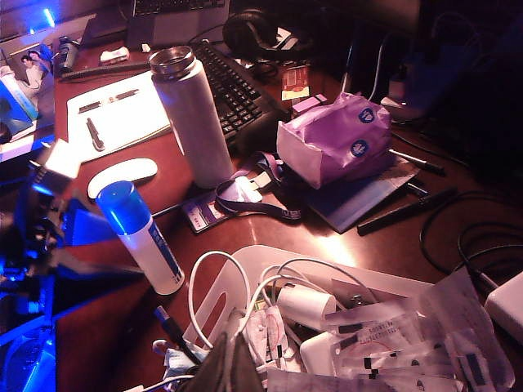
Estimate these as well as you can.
In standard image coordinates, where y grows downward, which of the pinkish pouch or the lanyard card located at [209, 212] has the smaller y value?
the pinkish pouch
With columns numbered from the left edge, is the column shift that would bring the pinkish pouch to the centre positive or negative?
negative
From which side should air be blown at the pinkish pouch to move it toward the photo's middle, right or left?
right
